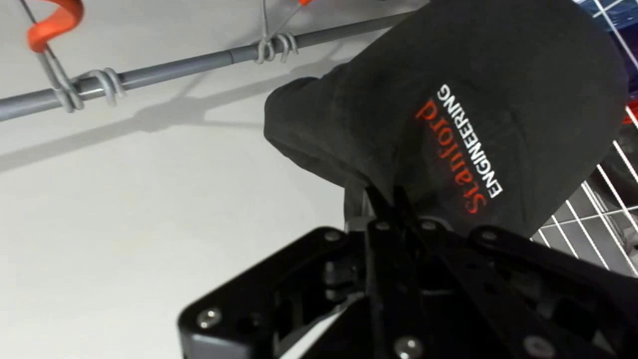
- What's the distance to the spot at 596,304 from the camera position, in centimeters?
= 9.5
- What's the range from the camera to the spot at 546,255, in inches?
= 4.4
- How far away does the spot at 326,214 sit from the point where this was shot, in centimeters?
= 79.0
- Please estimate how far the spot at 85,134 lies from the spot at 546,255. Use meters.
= 0.744
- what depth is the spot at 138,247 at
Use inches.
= 24.6
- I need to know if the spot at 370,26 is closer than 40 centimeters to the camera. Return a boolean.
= False
